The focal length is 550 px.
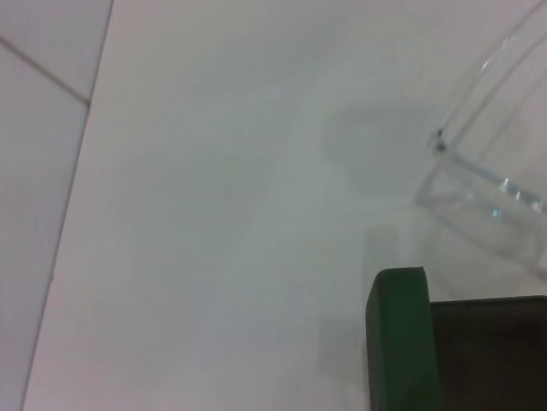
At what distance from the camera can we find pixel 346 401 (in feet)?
0.961

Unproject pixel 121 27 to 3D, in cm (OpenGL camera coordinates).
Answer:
(-13.1, 15.4, -48.6)

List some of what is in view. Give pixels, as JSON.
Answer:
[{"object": "glasses", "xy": [493, 187]}, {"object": "case", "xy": [400, 354]}]

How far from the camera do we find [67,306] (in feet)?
1.329

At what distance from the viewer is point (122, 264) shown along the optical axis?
395 mm

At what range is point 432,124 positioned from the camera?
12.85 inches

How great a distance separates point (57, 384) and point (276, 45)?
0.283m

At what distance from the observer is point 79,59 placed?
1.517 ft

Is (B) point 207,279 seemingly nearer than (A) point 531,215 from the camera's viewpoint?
No

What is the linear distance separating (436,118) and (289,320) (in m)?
0.146

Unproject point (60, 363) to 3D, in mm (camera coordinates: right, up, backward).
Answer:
(-149, -111, -391)

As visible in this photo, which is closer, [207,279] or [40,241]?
[207,279]

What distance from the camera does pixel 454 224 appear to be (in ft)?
0.990

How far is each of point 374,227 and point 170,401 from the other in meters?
0.163

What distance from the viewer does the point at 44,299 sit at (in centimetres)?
41.5

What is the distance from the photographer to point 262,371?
0.320 m

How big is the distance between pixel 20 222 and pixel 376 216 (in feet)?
0.829

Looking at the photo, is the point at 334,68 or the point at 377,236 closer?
the point at 377,236
